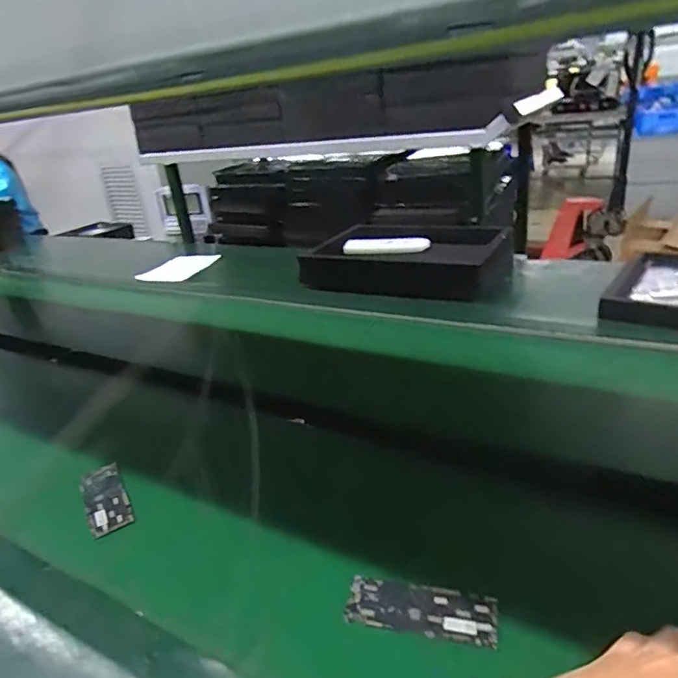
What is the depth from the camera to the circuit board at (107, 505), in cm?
61.4
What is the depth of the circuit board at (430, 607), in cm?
44.0
